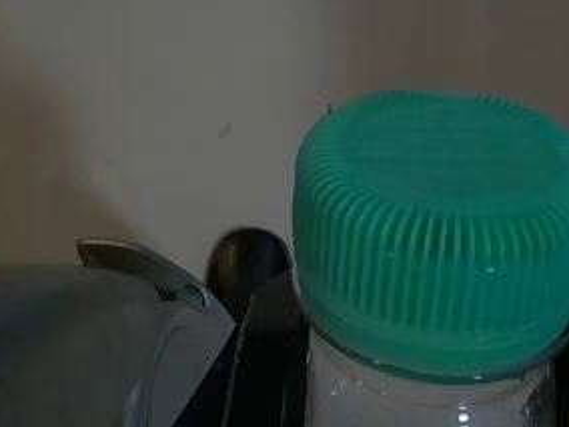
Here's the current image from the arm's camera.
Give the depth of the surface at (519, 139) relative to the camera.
7 centimeters
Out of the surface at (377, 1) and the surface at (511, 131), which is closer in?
the surface at (511, 131)
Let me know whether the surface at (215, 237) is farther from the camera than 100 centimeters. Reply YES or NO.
NO
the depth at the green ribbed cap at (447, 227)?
6 centimeters
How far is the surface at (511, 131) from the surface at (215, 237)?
61 centimeters
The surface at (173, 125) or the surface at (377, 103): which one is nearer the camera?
the surface at (377, 103)
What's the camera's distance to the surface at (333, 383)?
8 centimeters
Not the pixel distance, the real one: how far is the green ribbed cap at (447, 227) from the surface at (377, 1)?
61 centimeters
